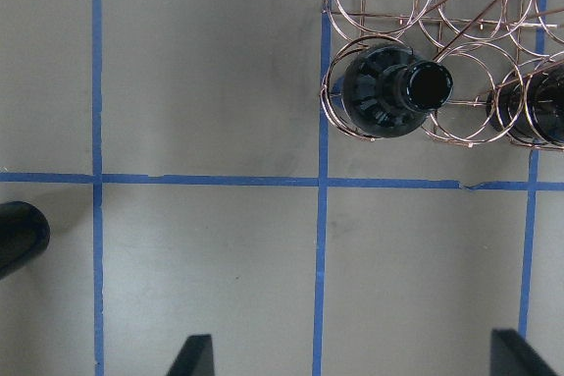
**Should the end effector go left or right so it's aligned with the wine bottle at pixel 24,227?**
left

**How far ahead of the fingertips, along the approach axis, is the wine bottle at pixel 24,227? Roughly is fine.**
291 millimeters

